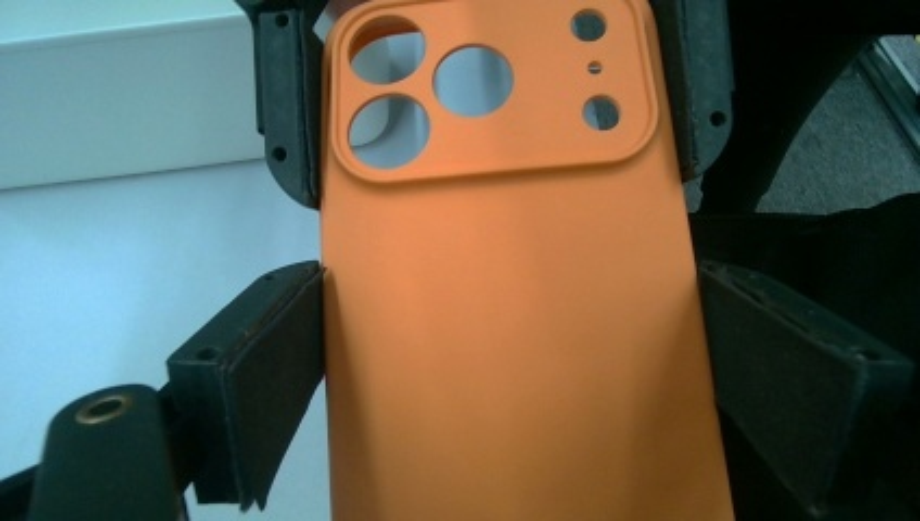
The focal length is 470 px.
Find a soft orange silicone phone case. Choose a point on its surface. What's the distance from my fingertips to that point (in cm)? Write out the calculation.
Where the fingertips would meet: at (500, 291), depth ≈ 11.4 cm
Soft orange silicone phone case: at (521, 402), depth ≈ 9.3 cm
Ahead = object depth − fingertip depth = 9.3 − 11.4 = -2.1 cm
Right of the fingertips ≈ 0.3 cm
Down from the fingertips ≈ 2.1 cm
Distance = √(ahead² + right² + down²) = √((-2.1)² + 0.3² + 2.1²) = 3.0 cm
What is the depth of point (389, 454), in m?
0.092
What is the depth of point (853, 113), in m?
1.074
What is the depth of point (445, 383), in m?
0.095
